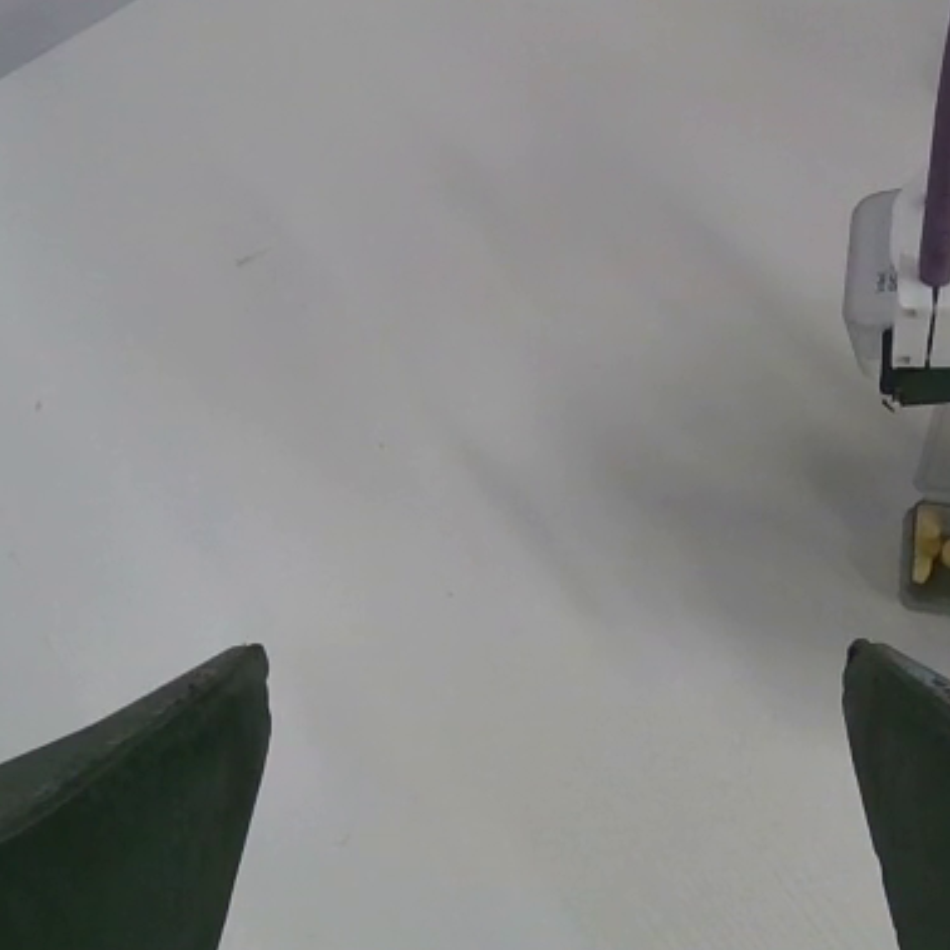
Should the jaws be shifted right to match up with the grey cube at pixel (936, 551)? Yes.
Along the direction of approach, how far does the grey cube at pixel (936, 551) lie ahead of the tips? 14.2cm.
